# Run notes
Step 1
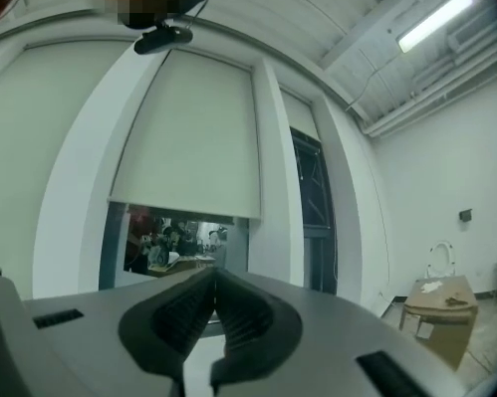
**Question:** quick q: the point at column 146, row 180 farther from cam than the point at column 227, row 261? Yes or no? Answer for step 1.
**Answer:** No

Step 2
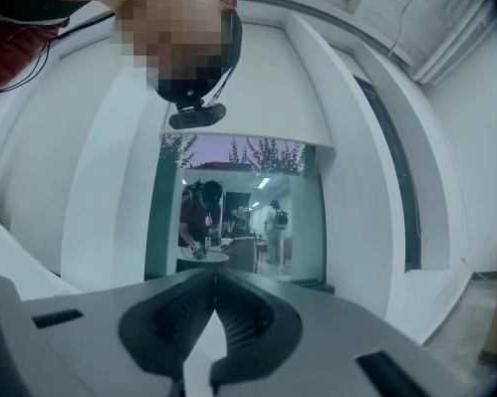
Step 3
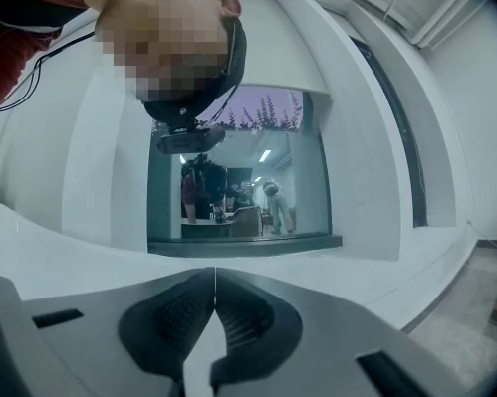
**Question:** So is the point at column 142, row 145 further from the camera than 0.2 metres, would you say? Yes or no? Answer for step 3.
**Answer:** Yes

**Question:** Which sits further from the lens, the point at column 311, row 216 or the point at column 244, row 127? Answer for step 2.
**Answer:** point at column 311, row 216

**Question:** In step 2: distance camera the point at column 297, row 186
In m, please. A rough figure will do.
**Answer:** 0.99

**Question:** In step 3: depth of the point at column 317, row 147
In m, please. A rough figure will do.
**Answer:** 0.78

